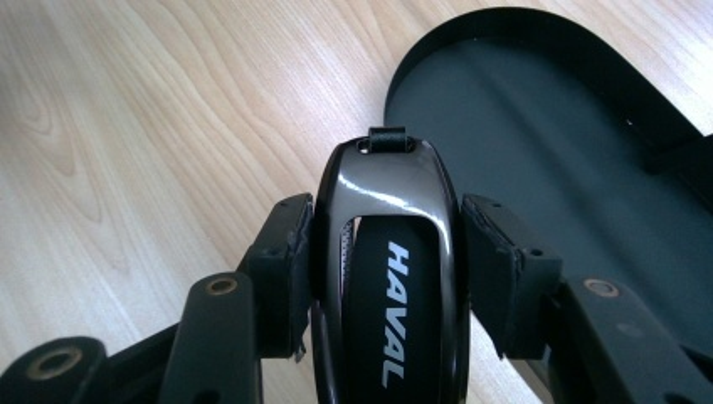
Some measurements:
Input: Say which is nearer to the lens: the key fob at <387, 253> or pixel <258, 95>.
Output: the key fob at <387, 253>
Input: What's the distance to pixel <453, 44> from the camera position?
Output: ~252 mm
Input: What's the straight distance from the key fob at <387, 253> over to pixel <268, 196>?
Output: ~167 mm
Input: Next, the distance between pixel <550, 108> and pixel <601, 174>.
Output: ~53 mm
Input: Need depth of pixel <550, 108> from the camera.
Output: ~242 mm
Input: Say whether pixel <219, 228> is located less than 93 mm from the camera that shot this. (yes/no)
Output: no
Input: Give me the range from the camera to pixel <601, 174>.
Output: ~231 mm
